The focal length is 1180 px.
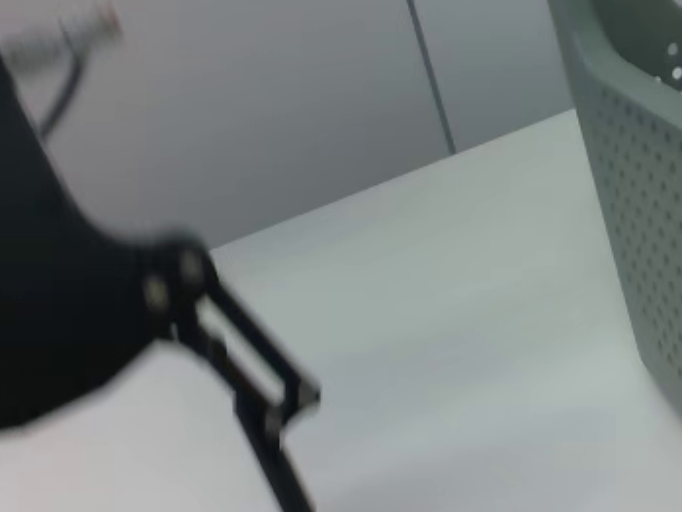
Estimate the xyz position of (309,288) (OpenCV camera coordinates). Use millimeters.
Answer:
(-17, 17, 637)

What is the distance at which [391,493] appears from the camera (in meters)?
0.463

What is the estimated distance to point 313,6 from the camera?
2.578 feet

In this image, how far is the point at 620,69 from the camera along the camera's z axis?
0.347 meters

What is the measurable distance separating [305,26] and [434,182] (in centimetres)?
15.9

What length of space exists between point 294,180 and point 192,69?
105 millimetres

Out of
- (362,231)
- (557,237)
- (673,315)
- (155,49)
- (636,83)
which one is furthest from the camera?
(155,49)

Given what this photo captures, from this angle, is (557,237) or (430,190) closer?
(557,237)

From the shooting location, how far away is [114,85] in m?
0.796

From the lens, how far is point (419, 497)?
0.455m

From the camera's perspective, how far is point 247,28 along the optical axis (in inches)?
31.01

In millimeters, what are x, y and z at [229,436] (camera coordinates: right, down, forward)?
(-49, 81, 536)

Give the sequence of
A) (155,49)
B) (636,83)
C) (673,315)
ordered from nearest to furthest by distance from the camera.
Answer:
(636,83) → (673,315) → (155,49)

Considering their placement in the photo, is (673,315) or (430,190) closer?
(673,315)

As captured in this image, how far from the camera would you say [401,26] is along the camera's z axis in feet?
2.617

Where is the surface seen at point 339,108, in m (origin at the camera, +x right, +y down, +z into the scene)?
(-0.001, -0.102, 0.819)

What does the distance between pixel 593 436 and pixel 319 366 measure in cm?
15.6

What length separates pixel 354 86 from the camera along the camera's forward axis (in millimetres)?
813

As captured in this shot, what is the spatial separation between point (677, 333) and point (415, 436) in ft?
0.447

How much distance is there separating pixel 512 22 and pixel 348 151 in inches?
5.69

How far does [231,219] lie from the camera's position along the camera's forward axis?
0.848 metres

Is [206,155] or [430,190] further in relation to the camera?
[206,155]
